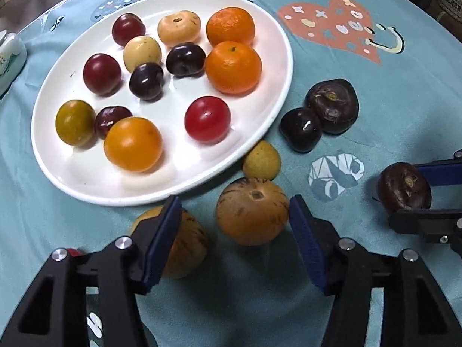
the striped tan melon vs the dark purple fruit seen at column 333, row 106 farther: dark purple fruit
required jaw opening for the dark plum (mm): 28
spatial distance the white plate seen at column 282, row 78 to the dark purple fruit seen at column 333, row 106 (mm): 44
more remote of the small yellow fruit seen at column 261, row 161 and the white plate: white plate
the blue patterned cloth depth from viewpoint (mm): 185
